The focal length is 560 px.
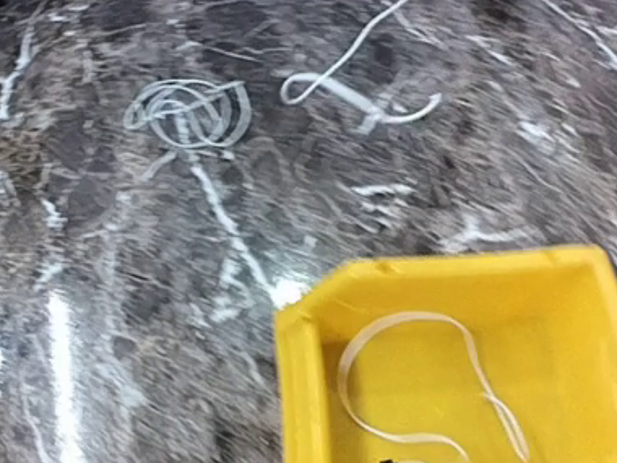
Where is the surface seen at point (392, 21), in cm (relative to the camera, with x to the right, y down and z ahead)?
(7.9, -19.4, 49.0)

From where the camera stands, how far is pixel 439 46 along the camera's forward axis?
473 millimetres

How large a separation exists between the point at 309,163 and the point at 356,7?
19.9 centimetres

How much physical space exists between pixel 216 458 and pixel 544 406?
19.2cm

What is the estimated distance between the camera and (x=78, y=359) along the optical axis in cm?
31.7

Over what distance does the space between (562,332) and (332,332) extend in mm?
139

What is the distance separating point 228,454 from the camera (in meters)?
0.291

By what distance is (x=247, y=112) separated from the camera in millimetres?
425

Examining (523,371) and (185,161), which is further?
(185,161)

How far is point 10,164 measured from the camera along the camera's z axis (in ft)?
1.305

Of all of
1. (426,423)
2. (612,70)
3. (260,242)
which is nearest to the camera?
(426,423)

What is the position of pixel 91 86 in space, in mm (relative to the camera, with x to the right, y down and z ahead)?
(-186, -124, 444)

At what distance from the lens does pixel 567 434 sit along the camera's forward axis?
0.954ft

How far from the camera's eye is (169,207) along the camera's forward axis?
0.378 m

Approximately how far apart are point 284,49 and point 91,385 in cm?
31.6

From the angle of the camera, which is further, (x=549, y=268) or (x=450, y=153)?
(x=450, y=153)

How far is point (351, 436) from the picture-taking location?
294 mm

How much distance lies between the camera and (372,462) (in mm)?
286

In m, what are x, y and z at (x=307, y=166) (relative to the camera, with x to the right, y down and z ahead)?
(-0.001, -0.046, 0.398)

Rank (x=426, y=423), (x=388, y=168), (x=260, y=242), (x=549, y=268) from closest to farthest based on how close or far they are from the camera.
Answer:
(x=549, y=268) < (x=426, y=423) < (x=260, y=242) < (x=388, y=168)

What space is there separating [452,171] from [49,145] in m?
0.313

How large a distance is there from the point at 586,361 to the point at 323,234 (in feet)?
0.603

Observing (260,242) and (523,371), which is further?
(260,242)
